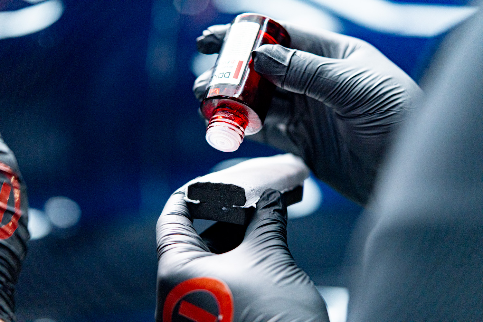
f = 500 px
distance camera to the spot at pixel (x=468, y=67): 261 millimetres
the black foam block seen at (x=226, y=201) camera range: 308 millimetres
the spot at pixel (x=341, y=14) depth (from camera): 457 millimetres
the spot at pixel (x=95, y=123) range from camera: 446 millimetres
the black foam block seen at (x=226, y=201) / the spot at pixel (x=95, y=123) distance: 192 millimetres
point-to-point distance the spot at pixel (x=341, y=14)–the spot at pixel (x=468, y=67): 216 millimetres
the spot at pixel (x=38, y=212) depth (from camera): 406 millimetres
